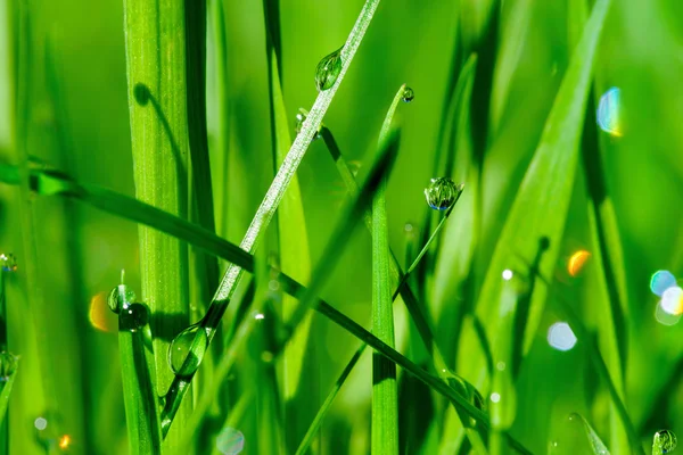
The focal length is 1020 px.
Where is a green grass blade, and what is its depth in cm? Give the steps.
Location: (383, 316)
Opposite edges: (383, 453), (400, 88)
Apparent span = sqrt((400 - 383)^2 + (453 - 88)^2) = 365 px
Actual span ≈ 2.7 cm
Depth = focal length * actual span / apparent span = 1020 * 2.7 / 365 = 7.5 cm
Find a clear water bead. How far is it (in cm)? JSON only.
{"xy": [188, 350], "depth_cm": 7.7}
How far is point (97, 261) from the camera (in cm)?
11.4
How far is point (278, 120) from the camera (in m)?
0.094
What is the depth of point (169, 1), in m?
0.081
